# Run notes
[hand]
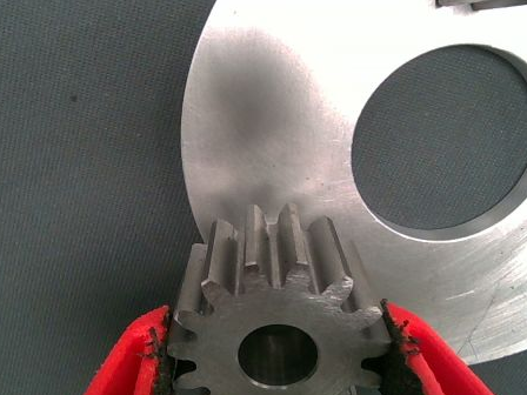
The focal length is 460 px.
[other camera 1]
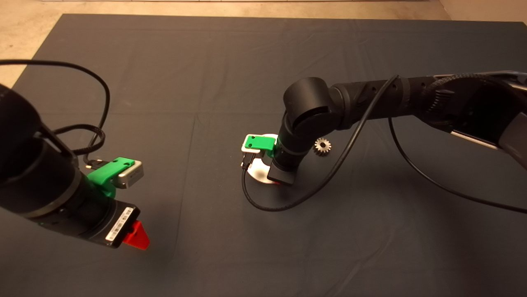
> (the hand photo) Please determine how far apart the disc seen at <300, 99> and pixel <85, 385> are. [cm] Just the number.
11.6
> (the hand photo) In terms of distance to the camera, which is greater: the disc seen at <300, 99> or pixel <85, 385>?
pixel <85, 385>
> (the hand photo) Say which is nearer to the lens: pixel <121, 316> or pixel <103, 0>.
pixel <103, 0>
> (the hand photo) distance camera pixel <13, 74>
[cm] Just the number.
11.5
